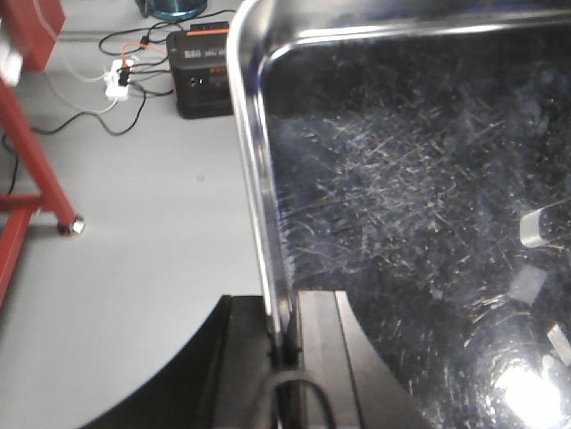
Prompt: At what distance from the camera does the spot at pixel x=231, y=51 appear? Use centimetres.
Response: Depth: 15.4cm.

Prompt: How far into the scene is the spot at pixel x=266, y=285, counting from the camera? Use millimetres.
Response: Roughly 123mm from the viewpoint.

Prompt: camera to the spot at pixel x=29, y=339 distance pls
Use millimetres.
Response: About 1206mm from the camera.

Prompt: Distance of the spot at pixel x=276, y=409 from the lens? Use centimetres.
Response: Roughly 9.1cm from the viewpoint.

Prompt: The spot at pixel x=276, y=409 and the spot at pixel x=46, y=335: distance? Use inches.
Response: My estimate is 52.4in.

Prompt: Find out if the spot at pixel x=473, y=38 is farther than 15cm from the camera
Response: Yes.

